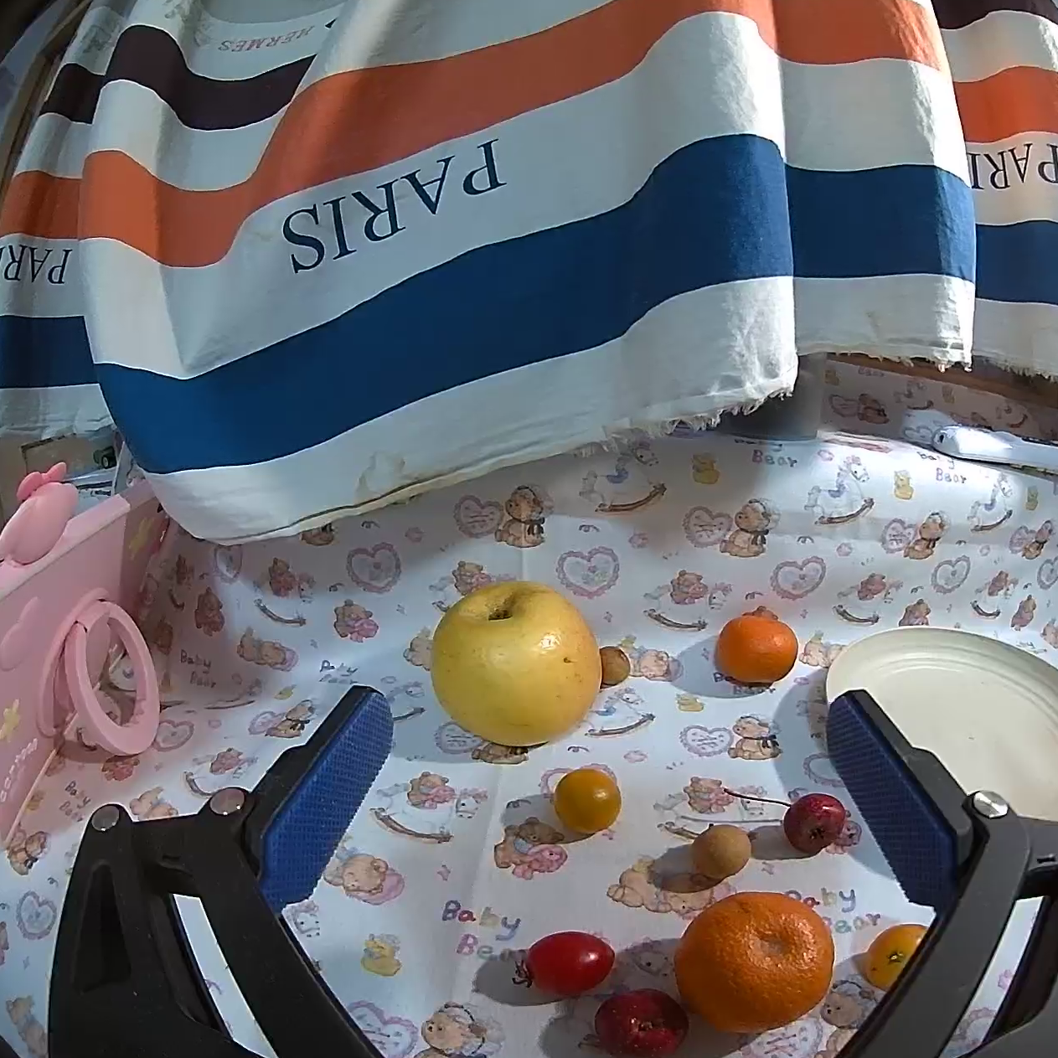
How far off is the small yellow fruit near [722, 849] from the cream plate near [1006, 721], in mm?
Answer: Approximately 213 millimetres.
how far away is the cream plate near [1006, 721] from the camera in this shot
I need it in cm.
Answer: Estimated at 23.1 centimetres.
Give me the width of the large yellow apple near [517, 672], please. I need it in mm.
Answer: Close to 82 millimetres.
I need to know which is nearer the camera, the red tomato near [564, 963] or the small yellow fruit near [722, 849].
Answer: The red tomato is closest.
